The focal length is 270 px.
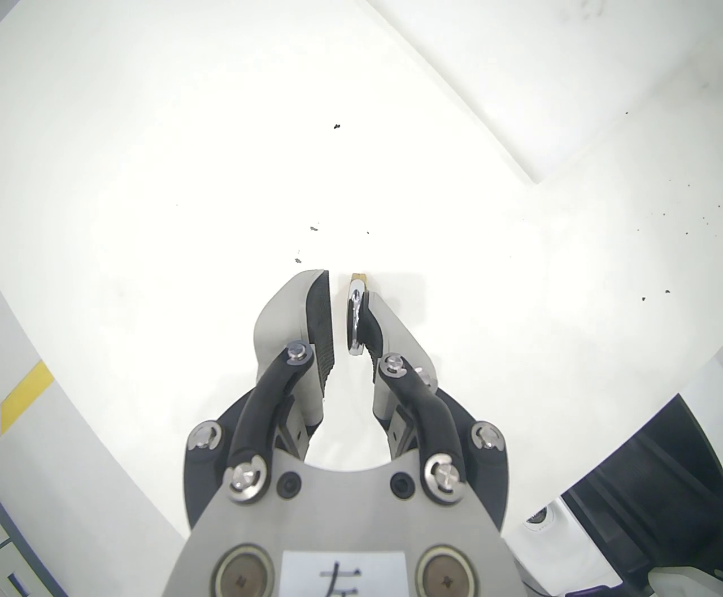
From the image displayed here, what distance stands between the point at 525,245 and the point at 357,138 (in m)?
0.13

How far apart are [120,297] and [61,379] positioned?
0.280ft

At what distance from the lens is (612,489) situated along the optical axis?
0.51 meters

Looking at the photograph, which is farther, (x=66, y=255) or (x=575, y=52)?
(x=66, y=255)

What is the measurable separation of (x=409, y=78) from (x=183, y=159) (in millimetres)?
161

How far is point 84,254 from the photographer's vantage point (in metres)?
0.19

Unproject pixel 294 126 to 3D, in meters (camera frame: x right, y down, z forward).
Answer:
(-0.038, -0.114, 0.175)

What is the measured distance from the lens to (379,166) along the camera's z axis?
0.17 m

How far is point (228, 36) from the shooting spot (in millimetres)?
173

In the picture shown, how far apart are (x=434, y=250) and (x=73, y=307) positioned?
0.27 meters

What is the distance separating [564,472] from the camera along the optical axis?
184mm

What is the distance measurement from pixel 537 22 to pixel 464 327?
214 millimetres

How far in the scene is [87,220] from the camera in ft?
0.61

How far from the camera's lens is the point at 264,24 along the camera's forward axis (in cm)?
17.2

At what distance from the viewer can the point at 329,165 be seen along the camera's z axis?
0.18 m

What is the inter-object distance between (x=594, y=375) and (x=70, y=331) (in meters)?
0.38

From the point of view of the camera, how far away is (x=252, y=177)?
178 mm

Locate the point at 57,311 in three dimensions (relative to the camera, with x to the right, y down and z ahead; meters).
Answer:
(-0.223, 0.010, 0.189)

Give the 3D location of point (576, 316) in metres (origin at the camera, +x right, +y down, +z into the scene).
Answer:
(0.153, 0.012, 0.176)
